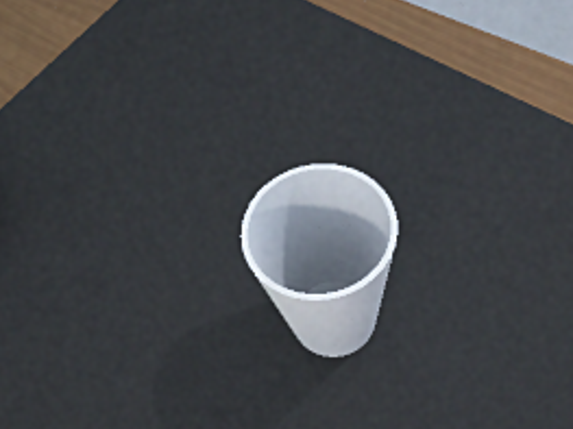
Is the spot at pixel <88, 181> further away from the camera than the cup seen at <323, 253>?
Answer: yes
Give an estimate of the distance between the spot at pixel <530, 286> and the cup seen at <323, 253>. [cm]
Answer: Estimated: 13.3 cm.
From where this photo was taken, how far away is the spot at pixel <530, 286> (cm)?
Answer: 40.8 cm or so.
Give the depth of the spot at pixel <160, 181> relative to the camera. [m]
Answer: Around 0.488 m.
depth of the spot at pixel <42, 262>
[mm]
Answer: The camera is 465 mm from the spot at pixel <42, 262>.
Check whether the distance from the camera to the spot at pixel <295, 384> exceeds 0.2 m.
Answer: yes
